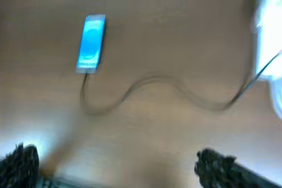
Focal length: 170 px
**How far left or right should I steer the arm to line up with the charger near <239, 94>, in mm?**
275mm to the right.

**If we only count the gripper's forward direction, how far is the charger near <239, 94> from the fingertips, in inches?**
11.2in.

